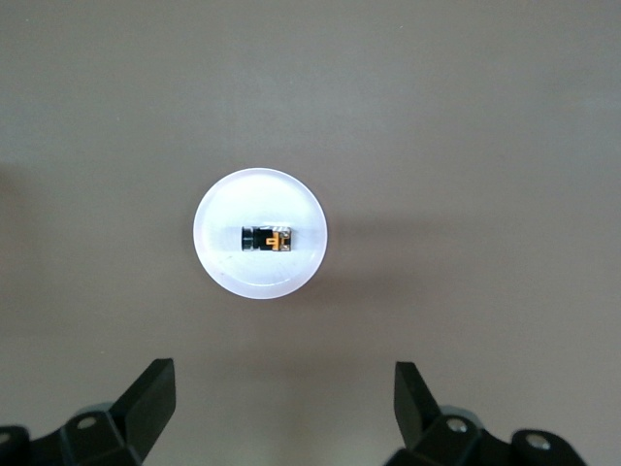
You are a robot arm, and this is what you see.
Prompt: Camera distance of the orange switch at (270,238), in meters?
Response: The estimated depth of the orange switch at (270,238) from the camera is 0.507 meters.

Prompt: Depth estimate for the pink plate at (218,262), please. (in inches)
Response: In camera coordinates, the pink plate at (218,262) has a depth of 21.3 inches.

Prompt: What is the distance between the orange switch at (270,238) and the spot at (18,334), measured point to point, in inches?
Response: From the orange switch at (270,238) to the spot at (18,334) it is 16.6 inches.

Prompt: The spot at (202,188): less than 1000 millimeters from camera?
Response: yes

